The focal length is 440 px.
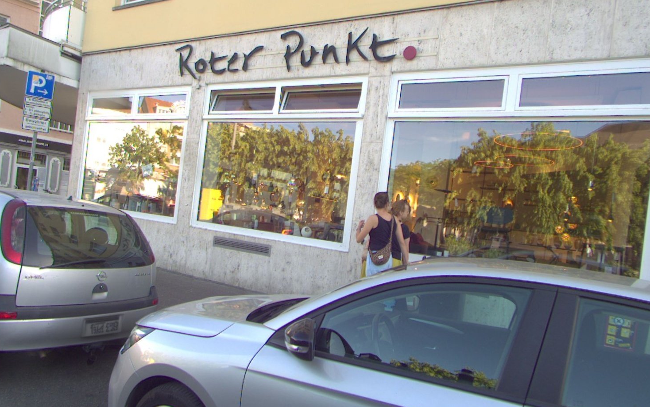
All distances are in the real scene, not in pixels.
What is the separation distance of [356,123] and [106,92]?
6157 mm

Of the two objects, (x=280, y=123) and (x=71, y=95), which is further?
(x=71, y=95)

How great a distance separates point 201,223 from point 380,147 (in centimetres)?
364

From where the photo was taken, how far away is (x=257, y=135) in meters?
15.6

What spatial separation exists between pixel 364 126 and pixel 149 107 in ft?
23.5

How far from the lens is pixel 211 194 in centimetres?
848

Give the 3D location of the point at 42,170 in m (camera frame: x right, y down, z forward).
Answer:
(-16.38, -1.84, 24.26)

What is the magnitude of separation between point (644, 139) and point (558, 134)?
208 centimetres

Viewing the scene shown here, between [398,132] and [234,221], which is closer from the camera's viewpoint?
[398,132]

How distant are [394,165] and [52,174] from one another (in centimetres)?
2453

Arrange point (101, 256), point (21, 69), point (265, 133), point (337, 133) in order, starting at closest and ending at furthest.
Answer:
point (101, 256), point (21, 69), point (337, 133), point (265, 133)

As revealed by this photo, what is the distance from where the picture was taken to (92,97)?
31.9ft

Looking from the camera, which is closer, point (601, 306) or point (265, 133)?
point (601, 306)

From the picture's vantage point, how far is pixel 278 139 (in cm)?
1619

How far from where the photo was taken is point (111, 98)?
9.43 m

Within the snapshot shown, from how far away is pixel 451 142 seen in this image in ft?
37.7

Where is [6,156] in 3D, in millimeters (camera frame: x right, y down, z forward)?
(-17514, -2481, 22940)

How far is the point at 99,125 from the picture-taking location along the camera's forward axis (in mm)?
10075

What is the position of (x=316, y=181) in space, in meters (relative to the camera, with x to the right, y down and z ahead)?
(-0.26, -0.57, 12.22)

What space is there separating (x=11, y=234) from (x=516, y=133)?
6362mm

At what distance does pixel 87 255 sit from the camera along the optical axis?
3.48 metres

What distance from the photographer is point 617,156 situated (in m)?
10.3

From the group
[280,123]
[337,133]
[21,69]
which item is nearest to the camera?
[280,123]
